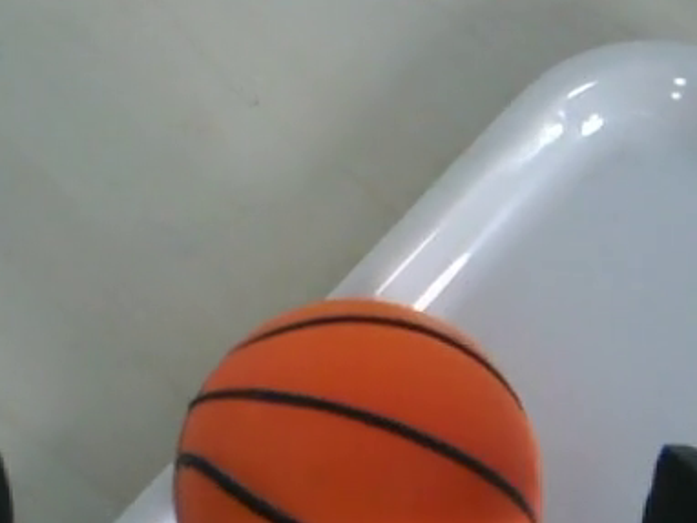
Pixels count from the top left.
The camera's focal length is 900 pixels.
(1) What is the depth value of the orange ball at x=358, y=485 (centimeters)?
Solution: 12
(2) What distance separates pixel x=106, y=334 from the orange ball at x=358, y=485 (centimeters)?
Solution: 10
(3) depth of pixel x=134, y=310 relative to pixel x=387, y=305, how much more
(in centimeters)
Solution: 6
(4) Of pixel x=106, y=334 and pixel x=387, y=445, which lies nearer to the camera?
Solution: pixel x=387, y=445
(5) Report the depth value at pixel x=431, y=172. (in centimeters)
Solution: 20
(6) What distance is there between pixel x=387, y=445 and pixel x=431, y=172 (centimeters)?
Solution: 9
(7) Judge whether pixel x=283, y=81 lies more than 10 centimetres away from the camera. True or false?
Solution: True
